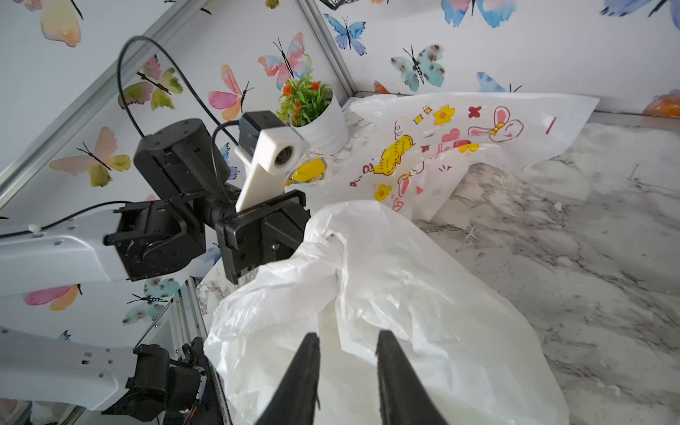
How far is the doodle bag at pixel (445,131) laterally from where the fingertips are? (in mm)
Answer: 175 mm right
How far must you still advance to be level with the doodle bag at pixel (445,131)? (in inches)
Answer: around 14.4 in
